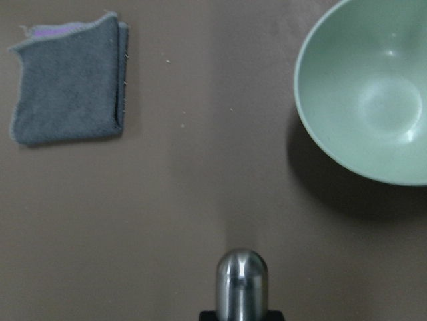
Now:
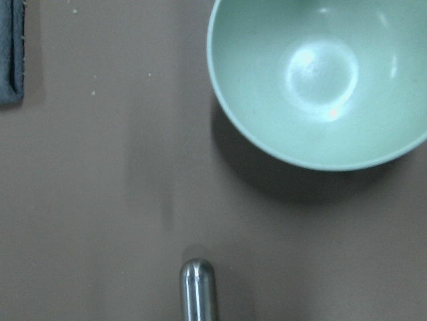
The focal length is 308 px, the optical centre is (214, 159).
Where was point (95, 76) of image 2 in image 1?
[184, 112]
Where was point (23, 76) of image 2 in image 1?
[123, 113]
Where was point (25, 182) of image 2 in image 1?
[122, 201]
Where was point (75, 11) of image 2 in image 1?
[168, 61]
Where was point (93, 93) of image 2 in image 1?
[182, 126]
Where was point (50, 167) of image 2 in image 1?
[143, 189]
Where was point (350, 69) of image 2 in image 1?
[414, 101]
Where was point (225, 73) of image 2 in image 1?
[307, 106]
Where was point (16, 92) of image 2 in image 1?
[119, 126]
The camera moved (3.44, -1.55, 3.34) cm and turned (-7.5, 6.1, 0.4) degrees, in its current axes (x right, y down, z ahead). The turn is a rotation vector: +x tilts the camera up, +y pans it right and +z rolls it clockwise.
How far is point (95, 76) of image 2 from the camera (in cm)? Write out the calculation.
Match in image 1: (184, 112)
Lens distortion: small
With the camera's turn undone = (184, 112) rotated by (7.5, -6.1, -0.4) degrees = (148, 69)
Disparity in x = 148 - 95 = 53 px
Pixels from centre = 148 - 214 = -66 px
Depth = (focal length · move right - pixels from centre · move ahead) / disparity = (308 · 3.44 - (-66) · 3.34) / 53 = (1059.52 - (-220.44)) / 53 = 1279.96 / 53 = 24.2 cm
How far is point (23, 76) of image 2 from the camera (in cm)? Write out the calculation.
Match in image 1: (123, 113)
Lens distortion: small
With the camera's turn undone = (123, 113) rotated by (7.5, -6.1, -0.4) degrees = (82, 69)
Disparity in x = 82 - 23 = 59 px
Pixels from centre = 82 - 214 = -132 px
Depth = (focal length · move right - pixels from centre · move ahead) / disparity = (308 · 3.44 - (-132) · 3.34) / 59 = (1059.52 - (-440.88)) / 59 = 1500.4 / 59 = 25.4 cm
